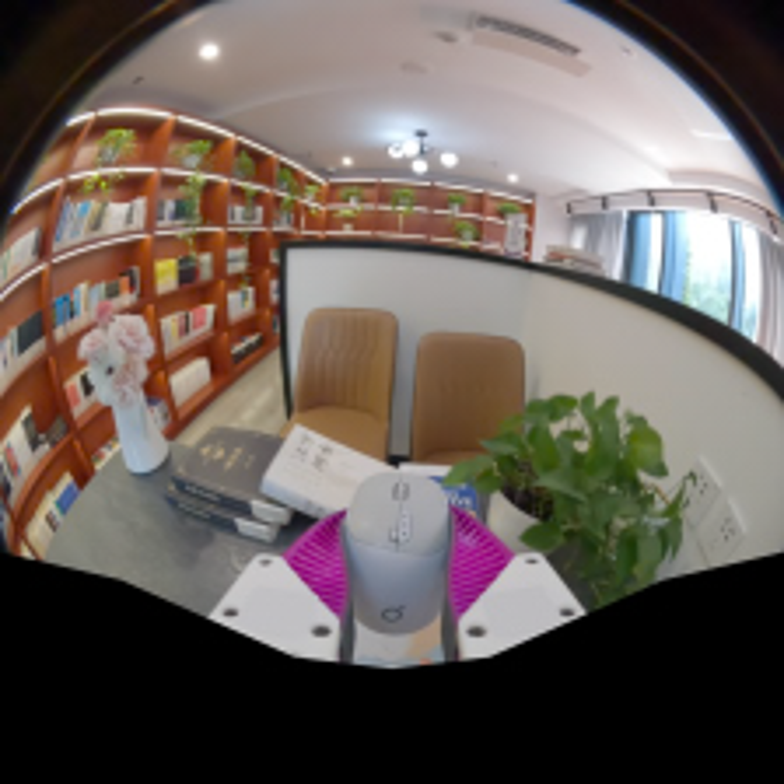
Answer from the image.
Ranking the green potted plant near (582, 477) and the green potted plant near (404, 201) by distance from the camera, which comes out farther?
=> the green potted plant near (404, 201)
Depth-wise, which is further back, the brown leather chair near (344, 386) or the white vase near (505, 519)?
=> the brown leather chair
